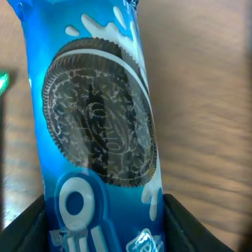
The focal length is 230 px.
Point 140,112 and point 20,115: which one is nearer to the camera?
point 140,112
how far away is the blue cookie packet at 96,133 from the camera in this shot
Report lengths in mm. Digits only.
75
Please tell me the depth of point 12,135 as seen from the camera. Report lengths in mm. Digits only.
130
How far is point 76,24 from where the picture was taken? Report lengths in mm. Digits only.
77
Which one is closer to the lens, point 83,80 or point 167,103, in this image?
point 83,80
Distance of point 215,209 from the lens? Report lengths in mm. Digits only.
164
